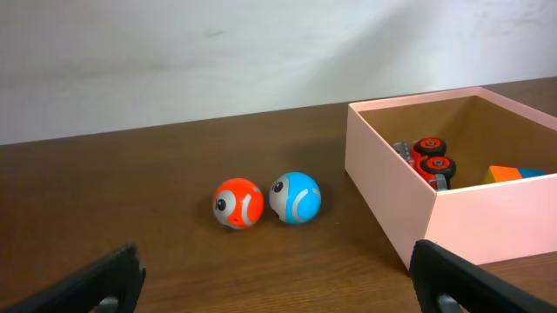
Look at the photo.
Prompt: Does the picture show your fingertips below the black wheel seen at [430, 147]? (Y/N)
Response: Y.

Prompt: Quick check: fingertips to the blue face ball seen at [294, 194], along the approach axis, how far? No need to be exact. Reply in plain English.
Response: Moving straight along its axis, the tool tip reaches the level of the blue face ball seen at [294, 194] after 18 centimeters.

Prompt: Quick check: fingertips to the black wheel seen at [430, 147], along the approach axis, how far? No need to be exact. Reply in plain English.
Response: Moving straight along its axis, the tool tip reaches the level of the black wheel seen at [430, 147] after 23 centimeters.

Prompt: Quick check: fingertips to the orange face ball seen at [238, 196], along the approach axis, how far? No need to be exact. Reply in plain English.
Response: Moving straight along its axis, the tool tip reaches the level of the orange face ball seen at [238, 196] after 18 centimeters.

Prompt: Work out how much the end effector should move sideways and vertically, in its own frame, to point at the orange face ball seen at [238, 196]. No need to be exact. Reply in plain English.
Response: The sideways and vertical offset from the gripper's axis to the orange face ball seen at [238, 196] is 4 centimeters to the left and 10 centimeters down.

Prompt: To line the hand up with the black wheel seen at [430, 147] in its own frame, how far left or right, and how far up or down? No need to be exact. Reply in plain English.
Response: To line the gripper up with the black wheel seen at [430, 147] in its own frame, it should move 18 centimeters to the right and 6 centimeters down.

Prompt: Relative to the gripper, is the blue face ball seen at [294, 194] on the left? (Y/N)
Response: N

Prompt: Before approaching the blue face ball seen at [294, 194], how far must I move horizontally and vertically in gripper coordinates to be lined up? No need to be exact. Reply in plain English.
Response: The sideways and vertical offset from the gripper's axis to the blue face ball seen at [294, 194] is 2 centimeters to the right and 10 centimeters down.

